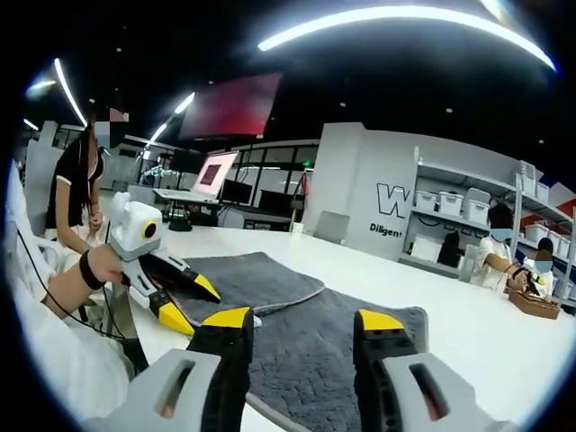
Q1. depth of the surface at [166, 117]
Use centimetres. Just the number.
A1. 347

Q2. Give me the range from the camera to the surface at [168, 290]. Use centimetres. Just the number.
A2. 23

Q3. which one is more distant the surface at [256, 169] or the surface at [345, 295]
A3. surface at [256, 169]

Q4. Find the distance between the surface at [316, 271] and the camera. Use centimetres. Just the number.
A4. 56

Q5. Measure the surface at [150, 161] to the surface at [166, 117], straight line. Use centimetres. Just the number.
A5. 152

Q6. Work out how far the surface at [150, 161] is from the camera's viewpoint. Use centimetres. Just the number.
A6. 420

